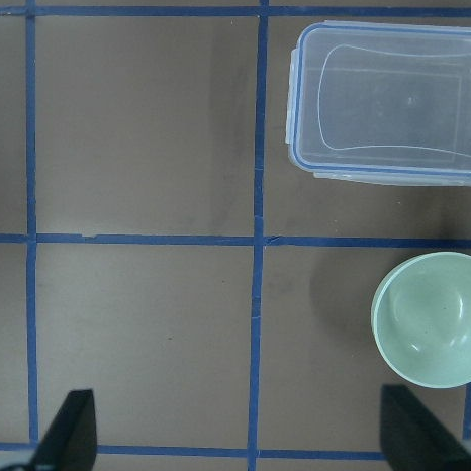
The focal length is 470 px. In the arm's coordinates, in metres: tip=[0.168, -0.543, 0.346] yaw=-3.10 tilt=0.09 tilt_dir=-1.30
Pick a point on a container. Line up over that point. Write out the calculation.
Container: at (396, 104)
Spot straight below the gripper: (219, 275)
Error right in the image ≈ 0.163 m
Error up in the image ≈ 0.160 m
Image right, in the arm's axes = (cos(yaw), sin(yaw)) = (cos(-3.10), sin(-3.10)) = (-0.999, -0.042)
Image up, in the arm's axes = (-sin(yaw), cos(yaw)) = (0.042, -0.999)
Move = error right × image right + error up × image up = 0.163 × (-0.999, -0.042) + 0.160 × (0.042, -0.999) = (-0.156, -0.167) m
New position = tip + move = (0.168, -0.543) + (-0.156, -0.167) = (0.012, -0.710) m
Length of the move = √((-0.156)² + (-0.167)²) = 0.229 m
Lined up before the move (within 0.02 m)? 0.229 ≥ 0.02, so no
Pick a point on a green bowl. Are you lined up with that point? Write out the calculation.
Green bowl: at (442, 308)
Spot straight below the gripper: (219, 275)
Error right in the image ≈ 0.237 m
Error up in the image ≈ -0.041 m
Image right, in the arm's axes = (cos(yaw), sin(yaw)) = (cos(-3.10), sin(-3.10)) = (-0.999, -0.042)
Image up, in the arm's axes = (-sin(yaw), cos(yaw)) = (0.042, -0.999)
Move = error right × image right + error up × image up = 0.237 × (-0.999, -0.042) + (-0.041) × (0.042, -0.999) = (-0.238, 0.031) m
New position = tip + move = (0.168, -0.543) + (-0.238, 0.031) = (-0.070, -0.512) m
Length of the move = √((-0.238)² + 0.031²) = 0.240 m
Lined up (within 0.02 m)? 0.240 ≥ 0.02, so no
